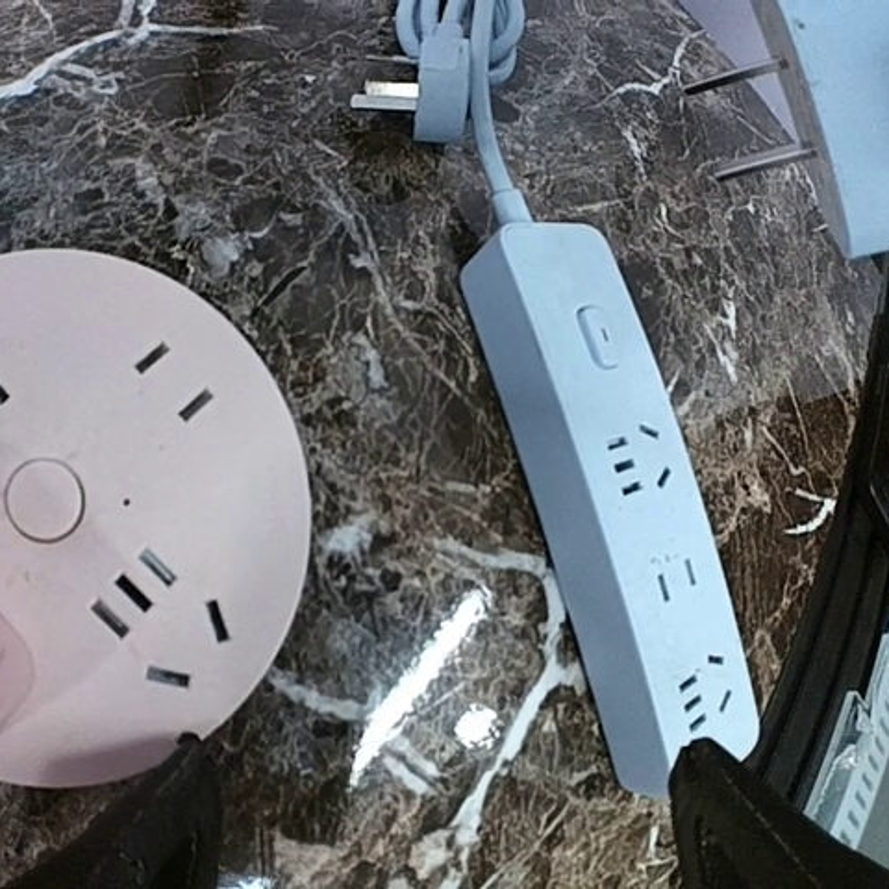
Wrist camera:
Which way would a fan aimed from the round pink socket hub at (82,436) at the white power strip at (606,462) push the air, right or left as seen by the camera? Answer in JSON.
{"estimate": "right"}

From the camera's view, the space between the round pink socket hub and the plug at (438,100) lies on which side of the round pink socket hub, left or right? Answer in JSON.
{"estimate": "right"}

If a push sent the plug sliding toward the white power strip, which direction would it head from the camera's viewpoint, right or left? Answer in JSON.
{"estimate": "right"}

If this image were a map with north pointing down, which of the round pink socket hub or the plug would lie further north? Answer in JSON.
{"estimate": "the round pink socket hub"}

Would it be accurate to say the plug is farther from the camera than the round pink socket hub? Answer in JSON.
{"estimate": "yes"}

